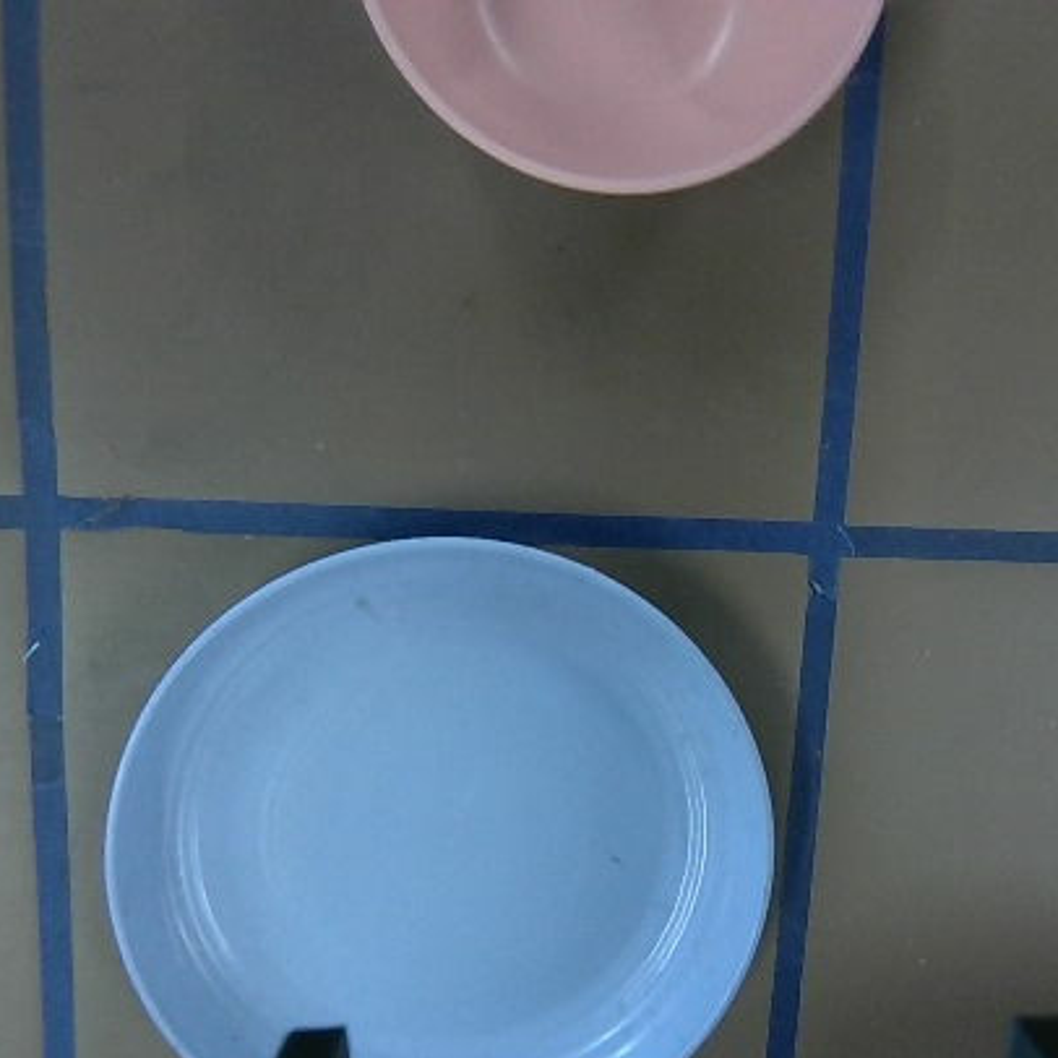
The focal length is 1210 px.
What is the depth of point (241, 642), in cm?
36.0
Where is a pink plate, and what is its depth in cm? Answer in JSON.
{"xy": [587, 92], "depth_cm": 33.8}
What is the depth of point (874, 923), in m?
0.407
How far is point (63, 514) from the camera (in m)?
0.361
